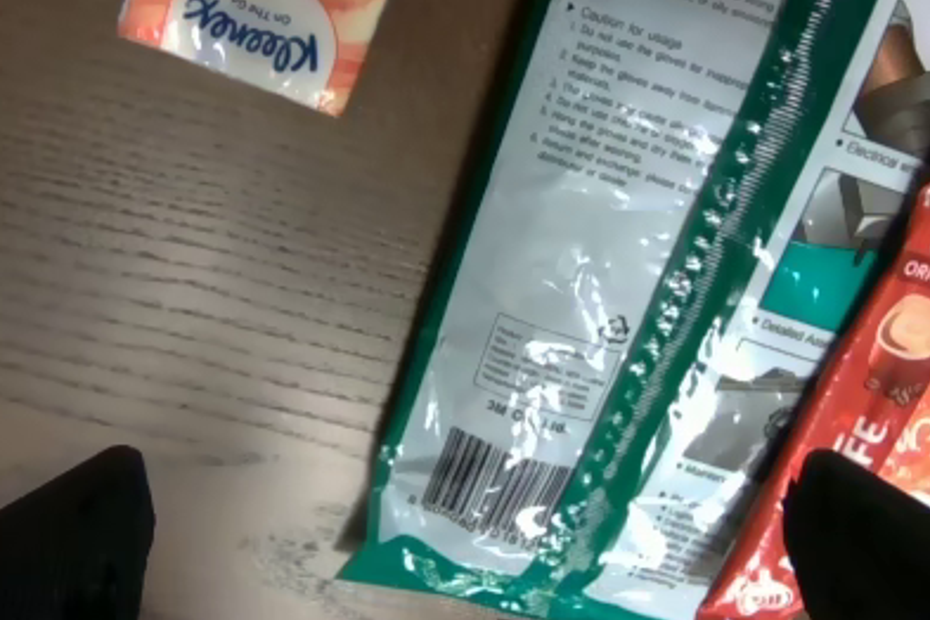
am i left of the teal packet -> yes
Give the along-axis distance from the fingertip plane to the teal packet. Measure in cm. -> approx. 9.8 centimeters
